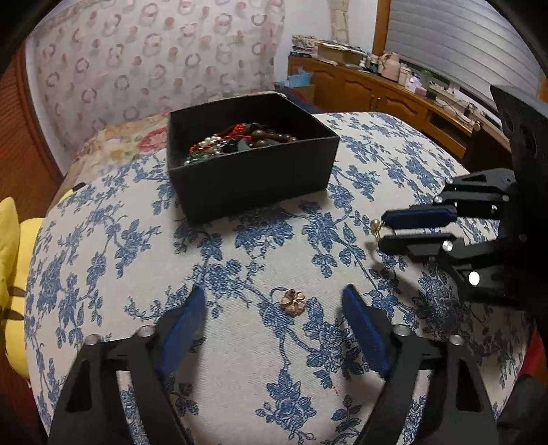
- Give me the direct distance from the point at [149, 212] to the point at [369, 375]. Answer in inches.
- Roughly 8.4 inches
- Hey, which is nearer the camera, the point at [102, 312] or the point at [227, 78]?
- The point at [102, 312]
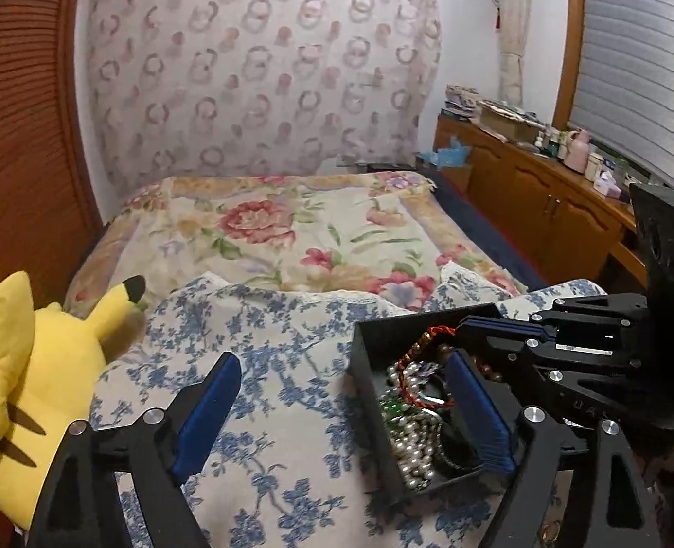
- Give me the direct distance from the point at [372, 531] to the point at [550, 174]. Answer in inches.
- Roughly 62.7 inches
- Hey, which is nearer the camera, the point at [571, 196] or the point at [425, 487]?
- The point at [425, 487]
